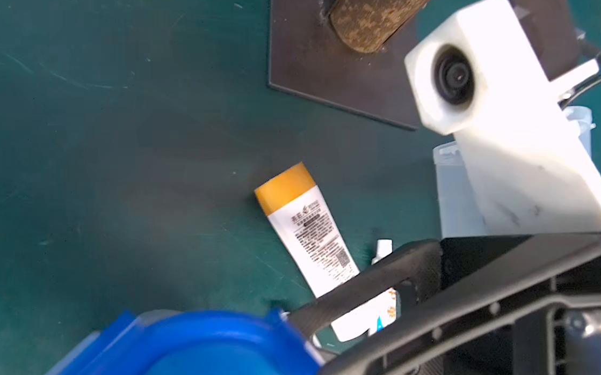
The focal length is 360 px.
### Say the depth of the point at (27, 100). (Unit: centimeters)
20.7 centimeters

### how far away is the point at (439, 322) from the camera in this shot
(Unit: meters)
0.097 meters

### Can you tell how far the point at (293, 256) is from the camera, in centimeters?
23.9 centimeters

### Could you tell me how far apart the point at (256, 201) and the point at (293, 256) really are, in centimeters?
4.3 centimeters

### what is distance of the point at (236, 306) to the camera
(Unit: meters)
0.229 meters

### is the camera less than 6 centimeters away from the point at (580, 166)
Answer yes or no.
no

